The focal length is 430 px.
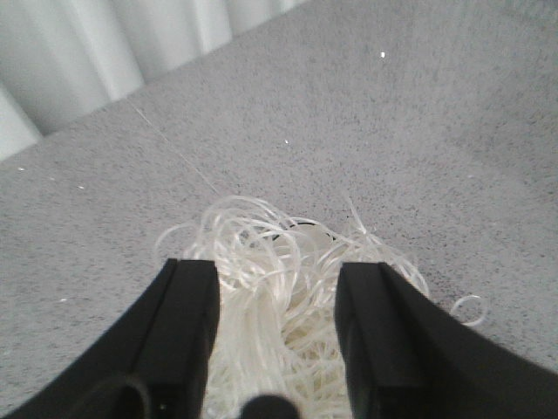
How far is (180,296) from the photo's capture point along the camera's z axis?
9.6 cm

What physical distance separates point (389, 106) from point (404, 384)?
16.51 inches

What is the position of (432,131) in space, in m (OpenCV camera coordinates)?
(0.155, -0.059, 0.435)

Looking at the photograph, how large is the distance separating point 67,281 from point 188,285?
30.5cm

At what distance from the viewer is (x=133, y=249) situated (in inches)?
14.67

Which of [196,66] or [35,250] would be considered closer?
[35,250]

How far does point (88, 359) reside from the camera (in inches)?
2.93

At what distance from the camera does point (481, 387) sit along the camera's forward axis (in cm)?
6.4

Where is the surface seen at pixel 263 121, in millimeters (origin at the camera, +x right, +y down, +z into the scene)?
(-17, -74, 464)

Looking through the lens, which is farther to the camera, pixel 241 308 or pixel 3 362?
pixel 3 362

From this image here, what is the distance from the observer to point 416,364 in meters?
0.08

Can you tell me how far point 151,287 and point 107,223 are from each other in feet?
1.06

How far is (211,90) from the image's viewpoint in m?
0.51

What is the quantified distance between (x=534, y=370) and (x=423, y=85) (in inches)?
17.91

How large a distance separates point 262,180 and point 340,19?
29.5 centimetres

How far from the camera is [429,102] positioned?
462 mm

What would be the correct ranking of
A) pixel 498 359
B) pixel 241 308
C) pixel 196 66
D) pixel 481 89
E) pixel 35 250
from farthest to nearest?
1. pixel 196 66
2. pixel 481 89
3. pixel 35 250
4. pixel 241 308
5. pixel 498 359

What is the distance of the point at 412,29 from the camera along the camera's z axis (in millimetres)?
553

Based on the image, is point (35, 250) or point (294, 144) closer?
point (35, 250)

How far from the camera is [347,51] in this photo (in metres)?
0.53

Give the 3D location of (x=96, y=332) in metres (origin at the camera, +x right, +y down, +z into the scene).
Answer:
(-0.139, 0.108, 0.328)

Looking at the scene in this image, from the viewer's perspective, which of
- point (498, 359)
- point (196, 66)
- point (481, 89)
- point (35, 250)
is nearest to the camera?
point (498, 359)

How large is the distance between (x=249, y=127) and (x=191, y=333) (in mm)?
388
